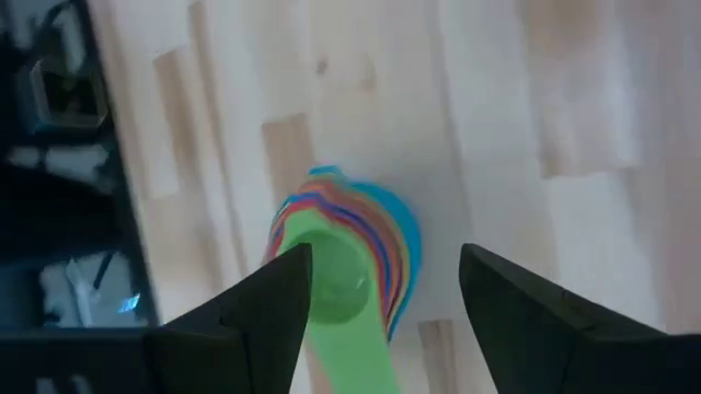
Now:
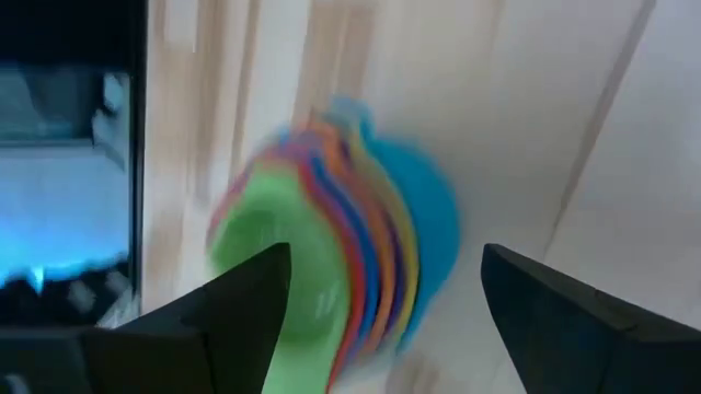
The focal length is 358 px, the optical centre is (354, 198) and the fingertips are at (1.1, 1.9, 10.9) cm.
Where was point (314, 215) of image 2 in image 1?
[342, 231]
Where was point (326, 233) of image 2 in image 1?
[354, 243]
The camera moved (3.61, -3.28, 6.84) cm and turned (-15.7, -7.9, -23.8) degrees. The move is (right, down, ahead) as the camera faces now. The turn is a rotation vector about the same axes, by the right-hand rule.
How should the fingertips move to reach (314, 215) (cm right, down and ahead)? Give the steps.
Same point in image 1: (342, 231)
Lens distortion: small
Corrected for the turn = (342, 231) rotated by (15.7, 7.9, 23.8) degrees = (398, 137)
Disparity in x = 398 - 314 = 84 px
Pixels from centre = 398 - 354 = 44 px
Depth = (focal length * move right - pixels from centre * move ahead) / disparity = (358 * 3.61 - 44 * 6.84) / 84 = (1292.38 - 300.96) / 84 = 991.42 / 84 = 11.8 cm
Right of the camera = (x - centre x) * depth / focal length = (314 - 354) * 11.8 / 358 = -1.3 cm
Down from the camera = (y - centre y) * depth / focal length = (215 - 198) * 11.8 / 358 = 0.6 cm
From the fingertips = (right, down, depth) - fingertips = (-1.3, 0.6, 11.8) - (1.1, 1.9, 10.9) = (-2.4, -1.3, 0.9) cm
Between the fingers? maybe
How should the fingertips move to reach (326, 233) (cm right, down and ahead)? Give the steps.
Same point in image 1: (354, 243)
Lens distortion: small
Corrected for the turn = (354, 243) rotated by (15.7, 7.9, 23.8) degrees = (405, 153)
Disparity in y = 153 - 233 = -80 px
Pixels from centre = 153 - 198 = -45 px
Depth = (focal length * move down - pixels from centre * move ahead) / disparity = (358 * (-3.28) - (-45) * 6.84) / (-80) = (-1174.24 - (-307.8)) / (-80) = -866.44 / (-80) = 10.8 cm
Right of the camera = (x - centre x) * depth / focal length = (326 - 354) * 10.8 / 358 = -0.8 cm
Down from the camera = (y - centre y) * depth / focal length = (233 - 198) * 10.8 / 358 = 1.1 cm
From the fingertips = (right, down, depth) - fingertips = (-0.8, 1.1, 10.8) - (1.1, 1.9, 10.9) = (-1.9, -0.8, -0.1) cm
Between the fingers? yes
